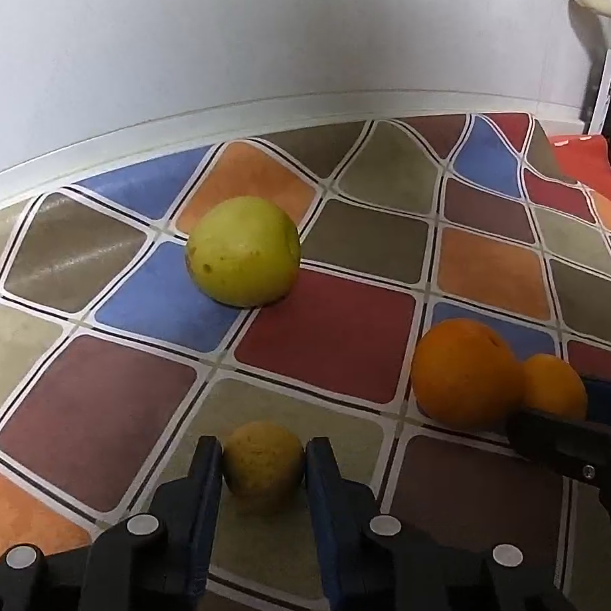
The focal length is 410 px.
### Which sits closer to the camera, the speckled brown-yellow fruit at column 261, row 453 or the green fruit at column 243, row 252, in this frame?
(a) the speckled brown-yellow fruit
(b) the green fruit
a

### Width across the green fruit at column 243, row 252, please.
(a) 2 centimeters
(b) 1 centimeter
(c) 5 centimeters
c

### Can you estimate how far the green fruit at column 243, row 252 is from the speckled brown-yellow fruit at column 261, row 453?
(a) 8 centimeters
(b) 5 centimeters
a

